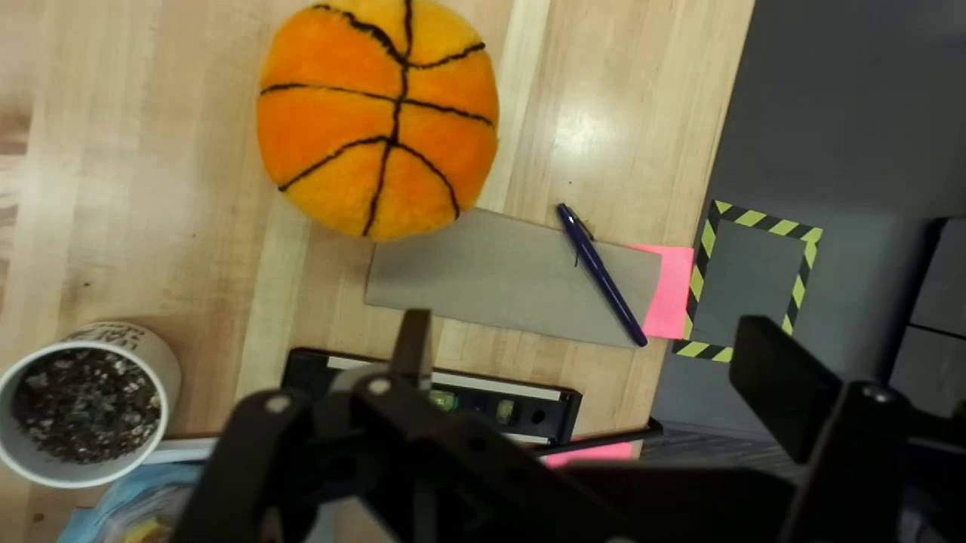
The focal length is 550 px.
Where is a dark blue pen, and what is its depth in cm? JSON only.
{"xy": [582, 242], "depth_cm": 41.0}
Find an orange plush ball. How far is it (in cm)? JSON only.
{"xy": [380, 106], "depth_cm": 26.7}
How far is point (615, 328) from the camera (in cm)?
43.8
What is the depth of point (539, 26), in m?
0.391
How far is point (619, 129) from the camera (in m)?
0.420
